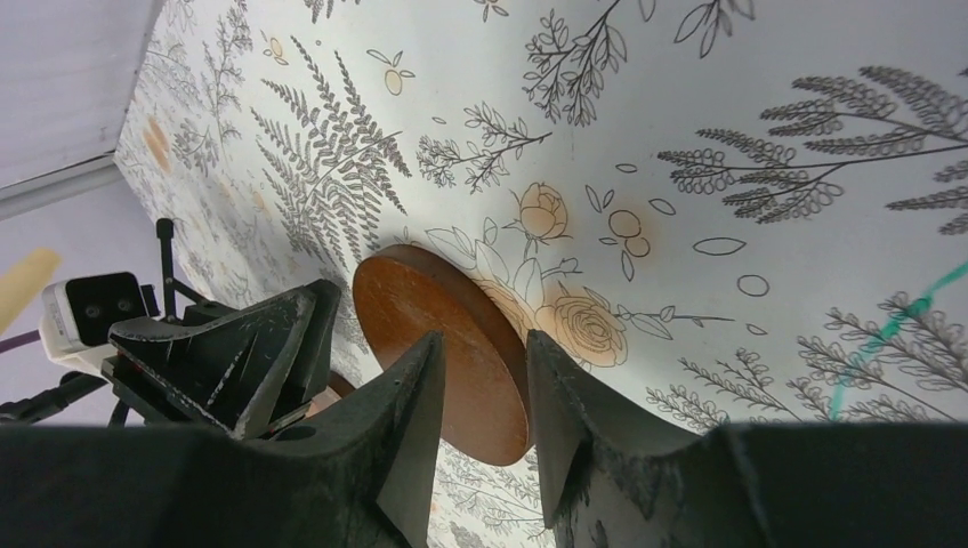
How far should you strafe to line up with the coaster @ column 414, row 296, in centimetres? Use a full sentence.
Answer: The arm's lateral step to align the jaws with the coaster @ column 414, row 296 is 2.8 centimetres to the left.
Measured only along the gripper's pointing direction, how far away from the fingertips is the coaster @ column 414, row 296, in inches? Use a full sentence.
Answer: The gripper's remaining advance to be level with the coaster @ column 414, row 296 is 1.5 inches.
